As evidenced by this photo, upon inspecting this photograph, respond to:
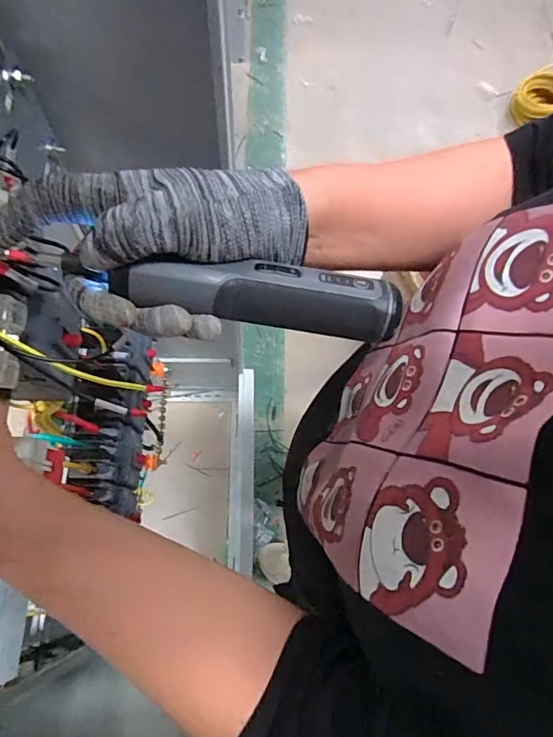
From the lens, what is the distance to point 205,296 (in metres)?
0.254

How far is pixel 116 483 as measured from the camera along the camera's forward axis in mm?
640

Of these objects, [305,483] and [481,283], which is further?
[305,483]

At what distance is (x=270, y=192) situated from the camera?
24.8 centimetres

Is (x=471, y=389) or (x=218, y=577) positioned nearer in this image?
(x=471, y=389)

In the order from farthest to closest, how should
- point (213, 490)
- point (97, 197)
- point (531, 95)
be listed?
point (531, 95) → point (213, 490) → point (97, 197)

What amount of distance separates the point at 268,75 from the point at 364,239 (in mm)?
1837

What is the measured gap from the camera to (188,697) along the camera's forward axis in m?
0.254

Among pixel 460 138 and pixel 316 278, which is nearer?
pixel 316 278

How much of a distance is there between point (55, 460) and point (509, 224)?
1.206 feet

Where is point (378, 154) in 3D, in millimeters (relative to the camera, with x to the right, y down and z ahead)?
(386, -809, 1845)

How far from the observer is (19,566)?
0.765ft

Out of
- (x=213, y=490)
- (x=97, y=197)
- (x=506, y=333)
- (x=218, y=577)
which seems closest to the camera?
(x=506, y=333)

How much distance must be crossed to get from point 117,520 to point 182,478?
1.050m

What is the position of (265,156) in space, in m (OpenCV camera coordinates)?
(-0.040, -0.751, 1.725)

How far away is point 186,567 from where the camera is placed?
282 millimetres

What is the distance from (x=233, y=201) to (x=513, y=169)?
0.653ft

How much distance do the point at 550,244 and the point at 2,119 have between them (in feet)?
1.800

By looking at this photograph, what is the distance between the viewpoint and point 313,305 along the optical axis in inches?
10.30

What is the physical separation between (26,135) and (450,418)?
545 millimetres

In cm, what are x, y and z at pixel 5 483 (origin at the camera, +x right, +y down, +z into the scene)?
(-13.3, 5.7, 23.9)

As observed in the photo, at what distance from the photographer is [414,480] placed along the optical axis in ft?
0.688

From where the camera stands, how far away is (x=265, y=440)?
1.359 metres
